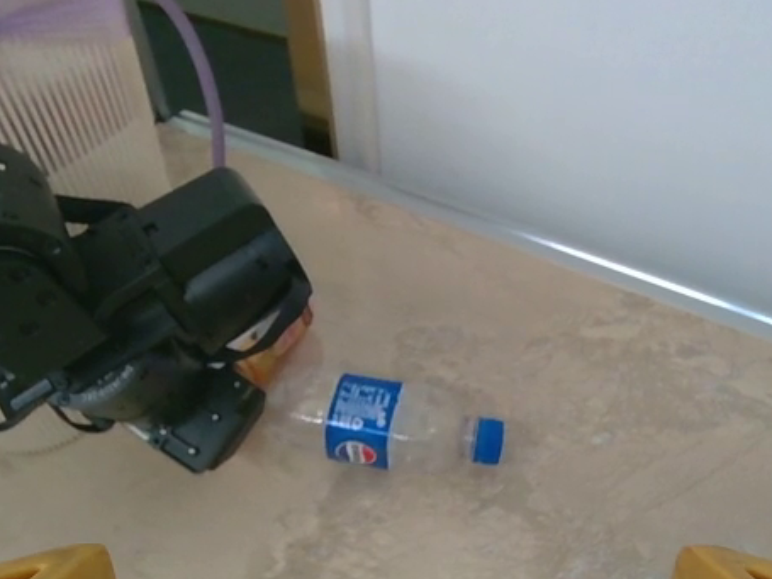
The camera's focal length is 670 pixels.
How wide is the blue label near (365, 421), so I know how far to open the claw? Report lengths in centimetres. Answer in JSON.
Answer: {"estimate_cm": 4.2}
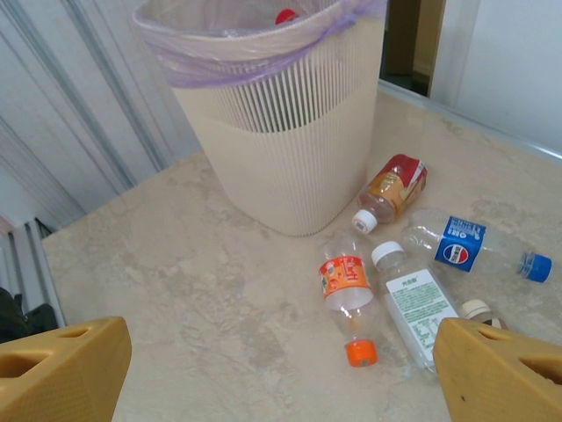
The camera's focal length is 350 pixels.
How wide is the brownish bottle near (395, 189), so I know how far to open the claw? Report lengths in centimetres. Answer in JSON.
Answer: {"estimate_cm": 5.9}
